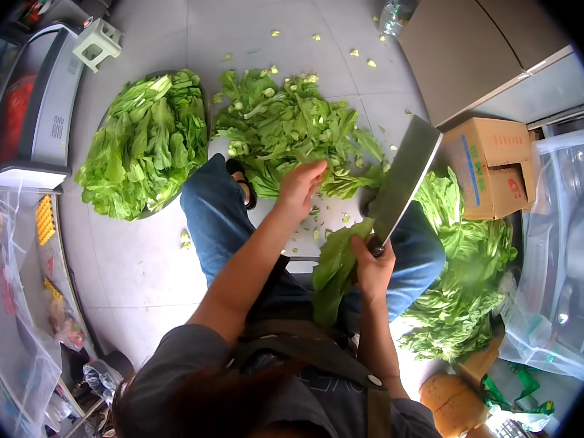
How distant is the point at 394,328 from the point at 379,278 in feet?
2.59

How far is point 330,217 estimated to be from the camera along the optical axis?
896 mm

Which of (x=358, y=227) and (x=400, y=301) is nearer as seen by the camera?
(x=358, y=227)

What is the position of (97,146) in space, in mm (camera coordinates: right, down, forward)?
(-632, -248, 494)

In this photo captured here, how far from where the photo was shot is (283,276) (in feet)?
1.69

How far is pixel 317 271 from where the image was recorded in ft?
1.24

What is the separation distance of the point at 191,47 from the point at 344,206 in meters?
1.17

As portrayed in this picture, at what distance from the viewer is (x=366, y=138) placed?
891mm

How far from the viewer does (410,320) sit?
851mm

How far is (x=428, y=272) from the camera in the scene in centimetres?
48.3

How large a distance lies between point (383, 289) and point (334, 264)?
0.09m

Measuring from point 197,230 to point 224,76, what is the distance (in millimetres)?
824

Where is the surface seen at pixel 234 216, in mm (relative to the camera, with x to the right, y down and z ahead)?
(-124, -7, 476)

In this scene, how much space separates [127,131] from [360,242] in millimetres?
704

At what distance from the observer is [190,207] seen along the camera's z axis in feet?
1.50

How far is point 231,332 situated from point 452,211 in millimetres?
935

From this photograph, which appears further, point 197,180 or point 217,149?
point 217,149

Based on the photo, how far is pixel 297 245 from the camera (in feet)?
2.99

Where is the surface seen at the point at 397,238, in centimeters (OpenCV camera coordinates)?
(30.2, 5.3, 58.9)

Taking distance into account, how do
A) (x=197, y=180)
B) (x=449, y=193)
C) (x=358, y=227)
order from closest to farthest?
(x=358, y=227) → (x=197, y=180) → (x=449, y=193)

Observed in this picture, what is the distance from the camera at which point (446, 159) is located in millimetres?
824

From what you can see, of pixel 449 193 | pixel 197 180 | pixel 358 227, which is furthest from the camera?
pixel 449 193
